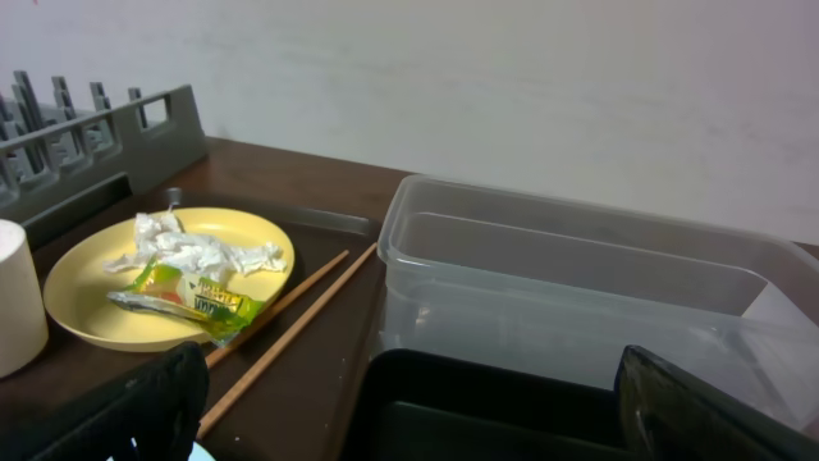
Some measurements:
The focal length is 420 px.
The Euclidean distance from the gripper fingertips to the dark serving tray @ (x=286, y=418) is 20 cm.
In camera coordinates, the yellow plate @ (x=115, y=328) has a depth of 30 cm.
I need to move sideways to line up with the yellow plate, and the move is 21 cm to the left.
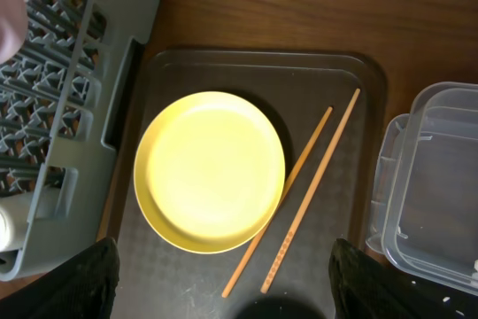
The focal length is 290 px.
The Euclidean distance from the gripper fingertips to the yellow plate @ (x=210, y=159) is 25 cm.
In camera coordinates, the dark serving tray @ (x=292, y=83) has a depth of 33 cm.
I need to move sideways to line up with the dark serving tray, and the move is 8 cm to the right.
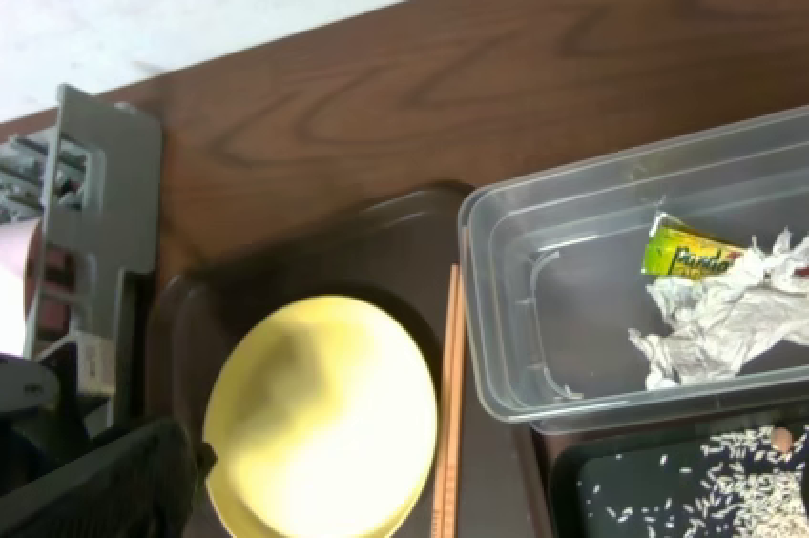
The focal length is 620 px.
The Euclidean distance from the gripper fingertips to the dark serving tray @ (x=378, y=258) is 39 cm.
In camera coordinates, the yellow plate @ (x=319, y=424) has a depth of 45 cm.
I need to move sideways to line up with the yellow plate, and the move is 13 cm to the left.
